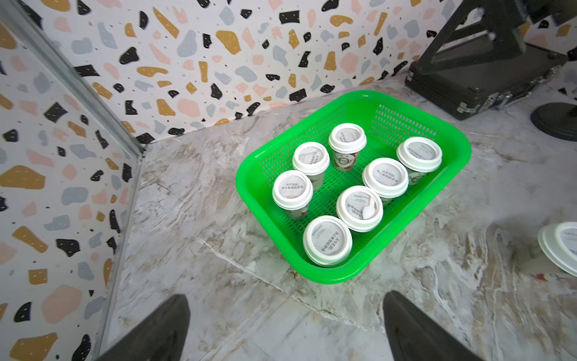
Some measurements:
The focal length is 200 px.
1. Could you estimate how far point (513, 31) is from the camera?
A. 8.5 cm
B. 15.6 cm
B.
2. Tell me how far into the scene point (400, 277) sits, measured from the camera.
A. 33.0 cm
B. 14.9 cm
C. 22.2 cm
D. 49.0 cm
A.
3. Find the distance between point (141, 90) and the camera.
A. 26.6 cm
B. 13.4 cm
C. 52.6 cm
C.
4. How far apart, point to point, are point (493, 77) and point (102, 144)?
A. 187.1 cm
B. 97.6 cm
C. 358.8 cm
B.
5. Please report how much more distance separates the camera from point (102, 144) than from point (199, 260).
A. 13.4 cm
B. 47.2 cm
C. 25.1 cm
D. 88.6 cm
A.
6. Point (222, 100) from point (141, 90), distance?
A. 34.3 cm
B. 58.8 cm
C. 20.0 cm
C.
